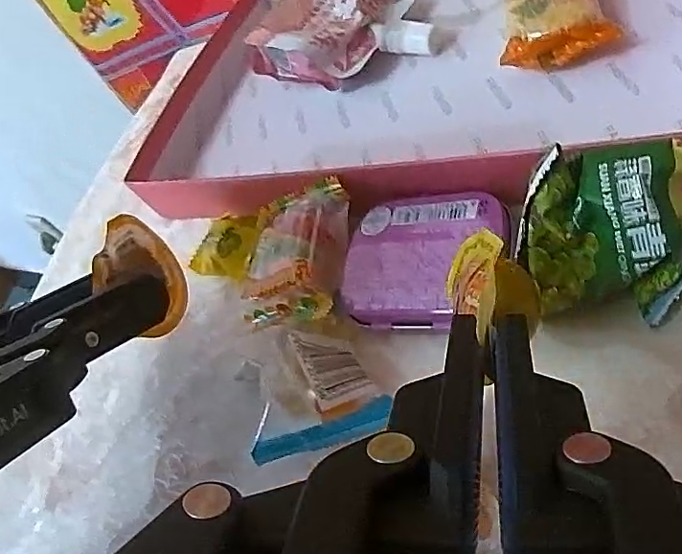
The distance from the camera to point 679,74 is 18 centimetres.
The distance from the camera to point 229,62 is 34 centimetres.
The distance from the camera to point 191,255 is 28 centimetres.
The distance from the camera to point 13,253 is 137 centimetres.
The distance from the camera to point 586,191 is 14 centimetres.
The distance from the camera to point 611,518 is 6 centimetres.
